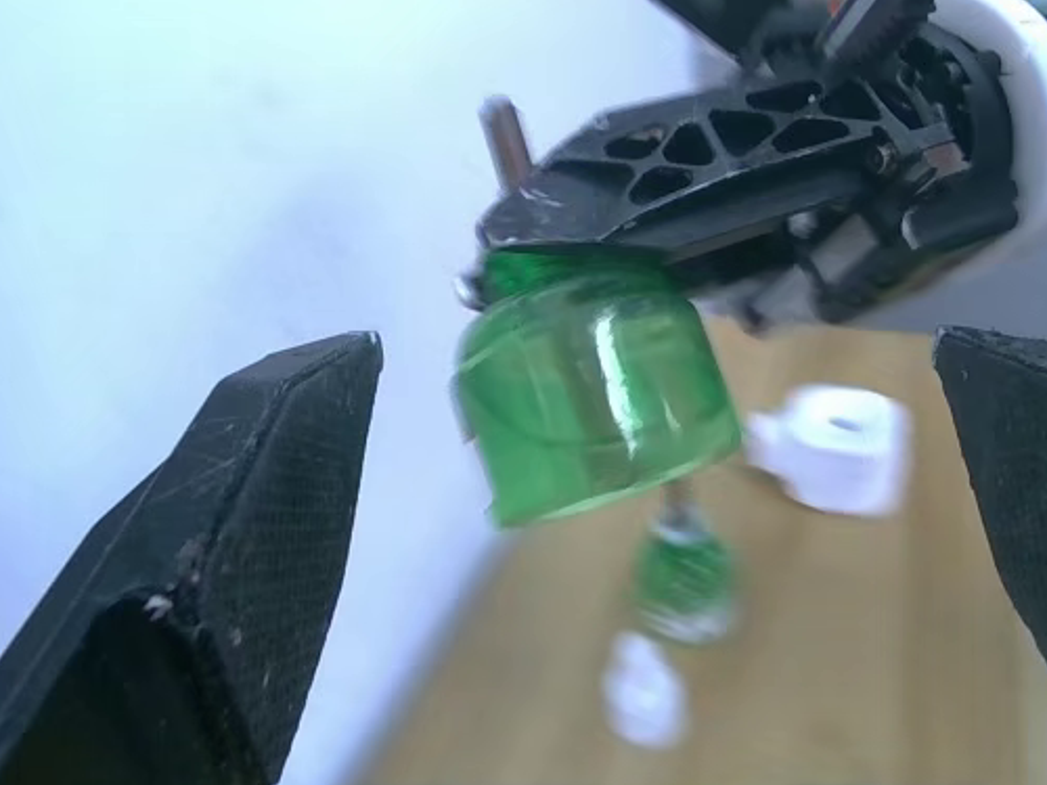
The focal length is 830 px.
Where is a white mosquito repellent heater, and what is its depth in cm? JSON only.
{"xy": [834, 446], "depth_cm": 42.6}
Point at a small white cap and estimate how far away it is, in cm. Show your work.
Position in the image: (641, 691)
Endpoints: (604, 690), (685, 690)
Size in pixels = 685 - 604 = 81 px
Actual size ≈ 3.5 cm
Distance from the camera = focal length * actual size / size in pixels = 830 * 3.5 / 81 = 35.9 cm
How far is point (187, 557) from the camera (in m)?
0.060
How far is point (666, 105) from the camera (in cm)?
13.4
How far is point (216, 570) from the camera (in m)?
0.061
